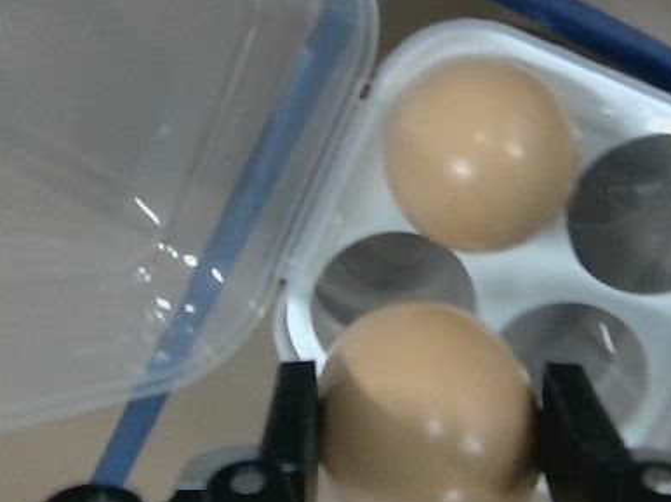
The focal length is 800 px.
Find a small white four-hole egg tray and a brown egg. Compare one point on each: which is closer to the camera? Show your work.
Small white four-hole egg tray: at (649, 350), depth ≈ 19.7 cm
Brown egg: at (478, 141), depth ≈ 16.0 cm
Depths: 16.0 < 19.7
Answer: brown egg
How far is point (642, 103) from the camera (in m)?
0.183
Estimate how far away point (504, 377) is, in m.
0.150
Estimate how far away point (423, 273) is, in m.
0.202
